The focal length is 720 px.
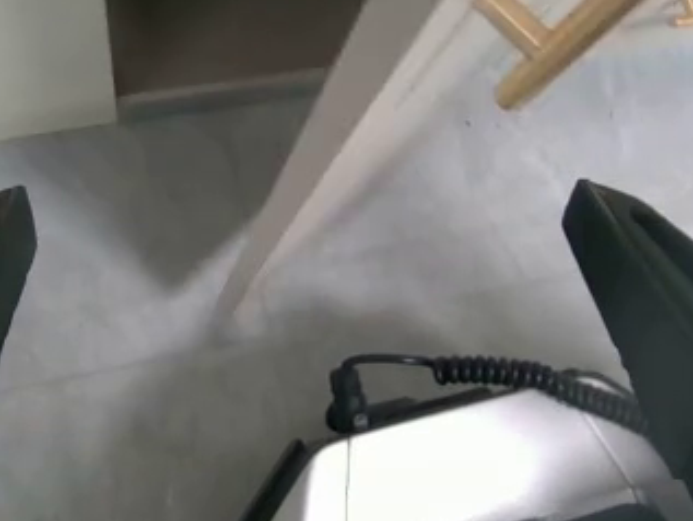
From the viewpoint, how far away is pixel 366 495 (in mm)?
516

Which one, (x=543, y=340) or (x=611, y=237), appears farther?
(x=543, y=340)

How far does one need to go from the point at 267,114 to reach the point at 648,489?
528mm

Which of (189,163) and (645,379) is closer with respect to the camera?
(645,379)

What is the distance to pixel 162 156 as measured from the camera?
78.0 centimetres

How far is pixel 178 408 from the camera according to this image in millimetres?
730

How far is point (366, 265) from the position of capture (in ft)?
2.695

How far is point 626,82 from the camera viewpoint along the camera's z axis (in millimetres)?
976

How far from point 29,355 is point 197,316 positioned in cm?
17.8

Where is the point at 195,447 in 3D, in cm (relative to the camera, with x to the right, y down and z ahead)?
(-15.7, 19.2, 72.6)

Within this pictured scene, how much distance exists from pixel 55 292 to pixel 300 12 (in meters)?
0.385

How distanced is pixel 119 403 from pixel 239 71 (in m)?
0.358

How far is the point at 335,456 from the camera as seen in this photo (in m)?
0.517

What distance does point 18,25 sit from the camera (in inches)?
19.35

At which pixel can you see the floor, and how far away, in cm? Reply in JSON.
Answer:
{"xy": [99, 320], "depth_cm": 72.7}

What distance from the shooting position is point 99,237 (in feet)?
2.442

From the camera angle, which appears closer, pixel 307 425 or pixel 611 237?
pixel 611 237

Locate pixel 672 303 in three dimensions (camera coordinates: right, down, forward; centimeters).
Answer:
(4.8, 0.6, 11.3)
